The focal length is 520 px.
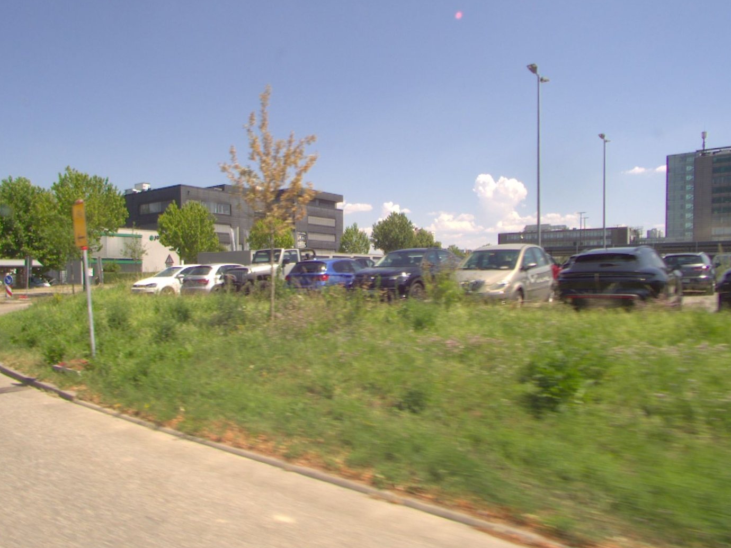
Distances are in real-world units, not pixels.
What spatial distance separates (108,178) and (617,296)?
39.8 metres

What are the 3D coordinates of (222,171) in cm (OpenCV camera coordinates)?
(-285, -194, 1017)

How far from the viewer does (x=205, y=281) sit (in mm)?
17971

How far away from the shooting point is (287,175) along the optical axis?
32.8ft

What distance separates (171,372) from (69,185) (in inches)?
1475

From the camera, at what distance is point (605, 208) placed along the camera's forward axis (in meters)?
40.3

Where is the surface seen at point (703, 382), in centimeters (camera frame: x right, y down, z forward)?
(324, 101, 524)

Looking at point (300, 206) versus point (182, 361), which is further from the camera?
point (300, 206)

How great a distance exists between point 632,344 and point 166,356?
6.58 metres

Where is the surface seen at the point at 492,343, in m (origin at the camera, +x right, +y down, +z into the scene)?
(1.79, 0.96, 7.53)

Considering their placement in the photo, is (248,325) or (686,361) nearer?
(686,361)

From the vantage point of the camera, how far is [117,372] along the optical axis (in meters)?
6.71

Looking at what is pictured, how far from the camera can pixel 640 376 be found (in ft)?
19.2

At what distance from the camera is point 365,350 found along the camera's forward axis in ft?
24.4

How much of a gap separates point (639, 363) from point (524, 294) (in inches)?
195

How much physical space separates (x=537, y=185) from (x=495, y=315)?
18205 mm

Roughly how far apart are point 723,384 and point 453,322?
178 inches

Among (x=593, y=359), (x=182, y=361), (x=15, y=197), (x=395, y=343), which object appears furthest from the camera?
(x=15, y=197)

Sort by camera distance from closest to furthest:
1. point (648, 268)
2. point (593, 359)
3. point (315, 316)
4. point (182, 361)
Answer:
point (593, 359) < point (182, 361) < point (315, 316) < point (648, 268)

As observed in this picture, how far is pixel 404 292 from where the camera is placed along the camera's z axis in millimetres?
12973

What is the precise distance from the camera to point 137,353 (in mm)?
7816

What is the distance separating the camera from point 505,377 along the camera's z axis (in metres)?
5.98

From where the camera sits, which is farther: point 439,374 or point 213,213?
point 213,213
